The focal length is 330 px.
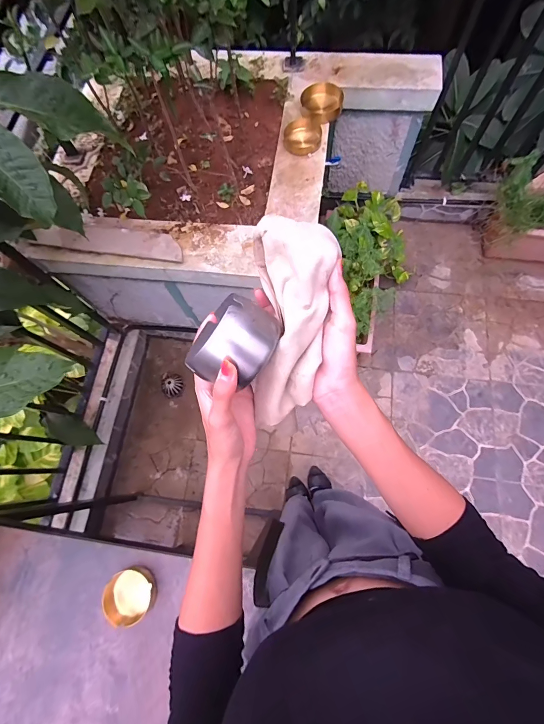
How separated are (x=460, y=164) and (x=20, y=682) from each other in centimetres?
208.5

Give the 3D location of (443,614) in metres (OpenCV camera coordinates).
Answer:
(0.104, 0.153, 0.200)

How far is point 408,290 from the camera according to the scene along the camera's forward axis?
61.25 inches

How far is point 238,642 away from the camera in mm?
317

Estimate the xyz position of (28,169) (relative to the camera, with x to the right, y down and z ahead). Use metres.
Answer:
(-0.427, -0.339, 0.578)

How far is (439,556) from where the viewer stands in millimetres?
330

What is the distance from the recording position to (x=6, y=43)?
2.455 ft

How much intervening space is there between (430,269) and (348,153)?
26.26 inches

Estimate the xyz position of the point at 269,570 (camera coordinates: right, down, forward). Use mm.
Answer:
(-4, 324, 512)

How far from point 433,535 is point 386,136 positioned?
4.721 ft

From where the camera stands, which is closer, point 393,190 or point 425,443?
point 425,443

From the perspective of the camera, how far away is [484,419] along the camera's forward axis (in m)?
1.34

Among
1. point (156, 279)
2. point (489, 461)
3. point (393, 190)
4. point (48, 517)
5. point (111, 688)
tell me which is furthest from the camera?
point (393, 190)

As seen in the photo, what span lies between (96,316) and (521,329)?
70.88 inches

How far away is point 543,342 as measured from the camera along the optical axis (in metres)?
1.42

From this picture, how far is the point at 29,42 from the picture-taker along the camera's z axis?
76.3cm

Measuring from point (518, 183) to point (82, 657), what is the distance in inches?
69.33

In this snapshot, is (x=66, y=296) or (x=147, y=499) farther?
(x=147, y=499)

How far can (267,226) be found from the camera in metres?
0.29

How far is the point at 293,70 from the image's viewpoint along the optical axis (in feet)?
3.72

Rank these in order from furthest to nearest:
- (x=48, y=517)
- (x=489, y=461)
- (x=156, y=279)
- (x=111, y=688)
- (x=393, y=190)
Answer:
(x=393, y=190)
(x=489, y=461)
(x=48, y=517)
(x=156, y=279)
(x=111, y=688)

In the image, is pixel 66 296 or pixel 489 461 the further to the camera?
pixel 489 461

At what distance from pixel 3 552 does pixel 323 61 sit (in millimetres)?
1638
